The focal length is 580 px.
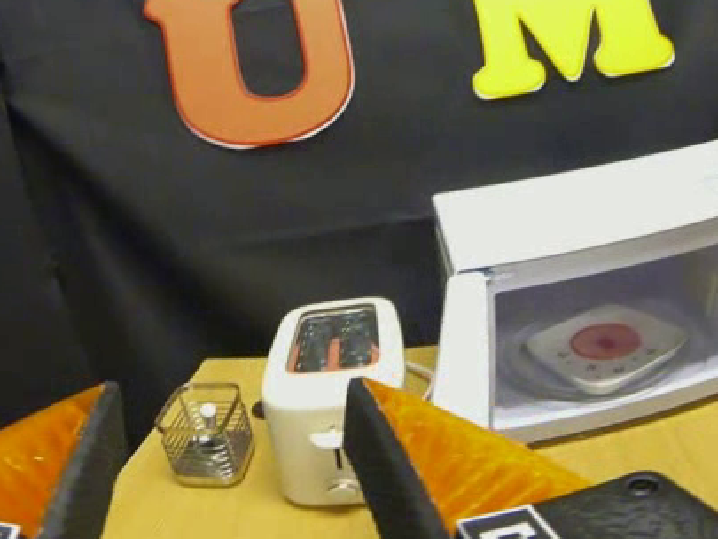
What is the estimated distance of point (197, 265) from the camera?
0.81 meters

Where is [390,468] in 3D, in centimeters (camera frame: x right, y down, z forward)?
(0.8, 4.8, 11.4)

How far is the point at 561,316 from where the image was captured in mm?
651

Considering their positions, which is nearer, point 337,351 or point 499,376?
point 337,351

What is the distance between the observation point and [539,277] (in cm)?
42.3

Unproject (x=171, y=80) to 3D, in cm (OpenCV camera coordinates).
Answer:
(-26.1, -29.6, 71.7)

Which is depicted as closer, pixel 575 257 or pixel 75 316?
pixel 575 257

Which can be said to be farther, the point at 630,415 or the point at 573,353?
the point at 573,353

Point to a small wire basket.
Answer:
[201,433]

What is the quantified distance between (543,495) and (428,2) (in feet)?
2.53

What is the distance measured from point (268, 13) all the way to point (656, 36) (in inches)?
23.94

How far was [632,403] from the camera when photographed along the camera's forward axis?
1.652 feet

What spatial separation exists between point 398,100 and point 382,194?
0.495 feet

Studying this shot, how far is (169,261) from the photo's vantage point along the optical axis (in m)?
0.80

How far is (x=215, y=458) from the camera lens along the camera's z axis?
1.728 ft

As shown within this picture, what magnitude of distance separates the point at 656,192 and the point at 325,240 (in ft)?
1.50

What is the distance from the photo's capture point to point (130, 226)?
0.78 m

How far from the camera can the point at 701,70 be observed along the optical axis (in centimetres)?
73.8

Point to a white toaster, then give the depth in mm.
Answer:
(321, 396), 434 mm

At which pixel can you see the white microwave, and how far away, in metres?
(640, 252), 0.419 metres
